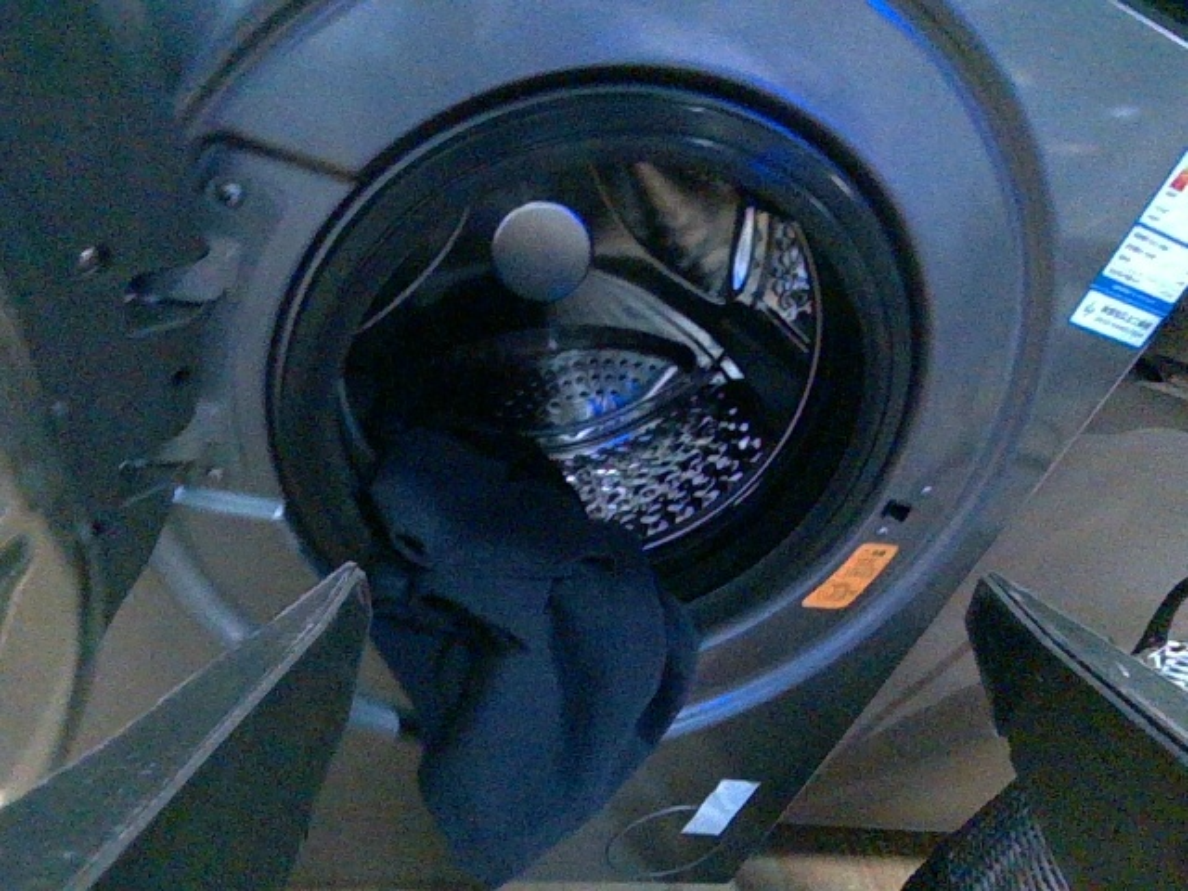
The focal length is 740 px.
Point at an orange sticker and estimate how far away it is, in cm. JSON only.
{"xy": [867, 561], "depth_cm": 49.9}
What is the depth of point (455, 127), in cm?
30.9
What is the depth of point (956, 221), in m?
0.37
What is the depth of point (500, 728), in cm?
43.1
